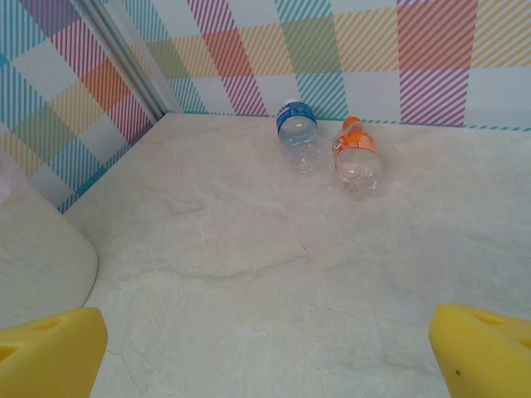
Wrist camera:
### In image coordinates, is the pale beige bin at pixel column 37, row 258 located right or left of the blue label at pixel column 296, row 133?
left

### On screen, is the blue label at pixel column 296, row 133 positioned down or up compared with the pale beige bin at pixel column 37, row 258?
up

